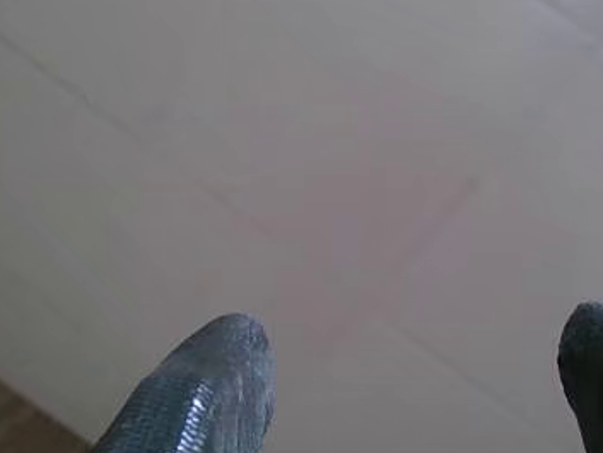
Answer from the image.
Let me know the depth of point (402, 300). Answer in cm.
Approximately 45.3 cm.

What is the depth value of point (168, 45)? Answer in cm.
Approximately 42.8 cm.

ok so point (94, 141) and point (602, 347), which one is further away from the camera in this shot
Point (94, 141).

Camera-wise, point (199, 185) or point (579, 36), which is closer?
Point (579, 36).

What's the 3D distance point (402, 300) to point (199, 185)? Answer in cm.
Approximately 15.8 cm.

